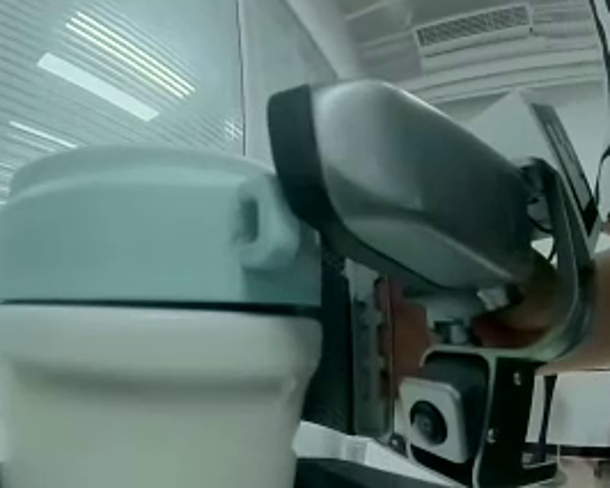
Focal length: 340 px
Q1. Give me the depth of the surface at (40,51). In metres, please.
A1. 0.425

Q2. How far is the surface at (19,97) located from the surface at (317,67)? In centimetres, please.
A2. 171.3

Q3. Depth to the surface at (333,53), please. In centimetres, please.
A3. 224.2

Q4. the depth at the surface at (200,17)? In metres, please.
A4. 0.885

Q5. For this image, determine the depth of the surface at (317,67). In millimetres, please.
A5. 1877

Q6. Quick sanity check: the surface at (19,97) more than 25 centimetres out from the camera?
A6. yes

